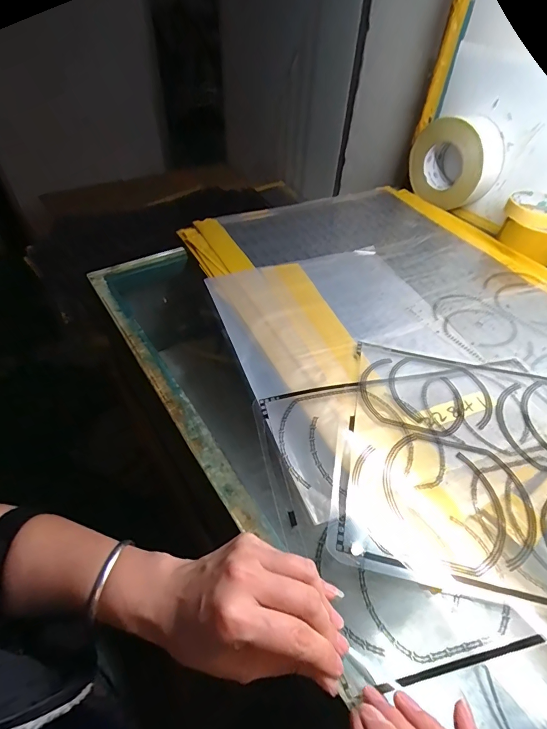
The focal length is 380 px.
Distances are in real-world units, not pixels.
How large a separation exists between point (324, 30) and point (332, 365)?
2.761ft

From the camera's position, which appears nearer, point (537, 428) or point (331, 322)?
point (537, 428)

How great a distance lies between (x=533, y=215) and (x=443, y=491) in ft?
1.587

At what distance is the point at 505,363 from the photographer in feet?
1.385

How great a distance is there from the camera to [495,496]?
1.023 feet

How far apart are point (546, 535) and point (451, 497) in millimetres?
71

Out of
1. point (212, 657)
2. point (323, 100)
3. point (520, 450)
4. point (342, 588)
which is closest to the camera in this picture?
point (212, 657)

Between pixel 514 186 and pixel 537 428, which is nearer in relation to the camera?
pixel 537 428

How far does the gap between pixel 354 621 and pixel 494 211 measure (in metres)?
0.703

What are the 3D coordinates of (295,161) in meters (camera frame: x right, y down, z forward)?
(0.066, -0.610, 1.151)

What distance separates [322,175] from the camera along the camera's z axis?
1161mm

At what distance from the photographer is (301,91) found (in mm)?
980

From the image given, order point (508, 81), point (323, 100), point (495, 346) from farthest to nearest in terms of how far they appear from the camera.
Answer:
point (323, 100)
point (508, 81)
point (495, 346)

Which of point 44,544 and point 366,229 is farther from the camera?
point 366,229

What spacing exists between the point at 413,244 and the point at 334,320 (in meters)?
0.247

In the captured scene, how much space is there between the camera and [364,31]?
807 millimetres

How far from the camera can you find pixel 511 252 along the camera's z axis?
58.7 cm

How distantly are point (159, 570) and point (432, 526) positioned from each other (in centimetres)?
20.4

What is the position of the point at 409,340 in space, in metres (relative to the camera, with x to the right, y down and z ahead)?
(0.158, -0.028, 0.446)

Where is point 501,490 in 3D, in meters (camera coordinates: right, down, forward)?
(0.188, 0.104, 0.316)

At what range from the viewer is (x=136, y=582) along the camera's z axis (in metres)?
0.263

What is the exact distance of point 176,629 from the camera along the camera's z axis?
234 millimetres

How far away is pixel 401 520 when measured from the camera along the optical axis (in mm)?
294
